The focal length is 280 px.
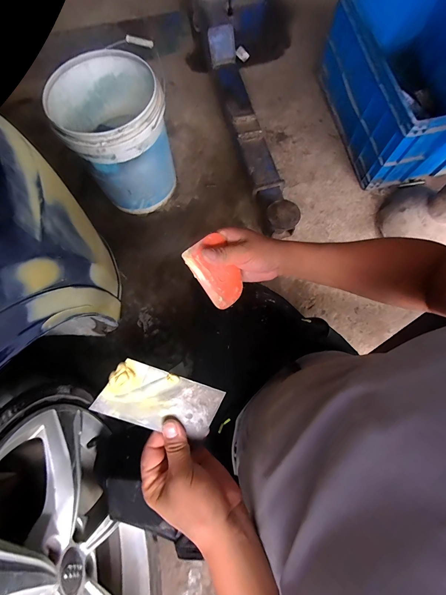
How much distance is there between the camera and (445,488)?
0.17 metres

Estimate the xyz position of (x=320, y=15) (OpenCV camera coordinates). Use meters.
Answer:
(0.483, -1.393, 1.404)

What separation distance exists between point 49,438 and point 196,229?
0.78 m

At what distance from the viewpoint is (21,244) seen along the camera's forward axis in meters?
0.30

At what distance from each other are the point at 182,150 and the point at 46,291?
95.6 centimetres

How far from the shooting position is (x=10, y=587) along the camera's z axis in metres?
0.33

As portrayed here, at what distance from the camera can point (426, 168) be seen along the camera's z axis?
3.149ft

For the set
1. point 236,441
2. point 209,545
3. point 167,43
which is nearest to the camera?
point 209,545

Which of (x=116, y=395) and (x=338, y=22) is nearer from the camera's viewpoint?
(x=116, y=395)

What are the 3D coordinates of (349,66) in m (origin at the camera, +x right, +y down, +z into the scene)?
(0.408, -0.743, 0.918)

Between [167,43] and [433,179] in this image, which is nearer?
[433,179]

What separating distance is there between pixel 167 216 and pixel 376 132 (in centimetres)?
72.2

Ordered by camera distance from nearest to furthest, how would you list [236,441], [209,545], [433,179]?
1. [209,545]
2. [236,441]
3. [433,179]

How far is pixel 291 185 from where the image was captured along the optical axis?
1.04 metres

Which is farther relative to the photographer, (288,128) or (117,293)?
(288,128)

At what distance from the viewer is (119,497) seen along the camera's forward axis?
20.90 inches

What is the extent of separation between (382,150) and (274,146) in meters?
0.36

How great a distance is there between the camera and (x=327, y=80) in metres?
1.07

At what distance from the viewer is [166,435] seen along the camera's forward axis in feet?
1.01

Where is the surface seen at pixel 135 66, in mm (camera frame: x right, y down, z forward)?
(-242, -637, 784)

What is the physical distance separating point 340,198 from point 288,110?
1.381 ft

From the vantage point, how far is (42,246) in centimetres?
33.2

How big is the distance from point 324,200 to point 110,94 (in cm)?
77.6
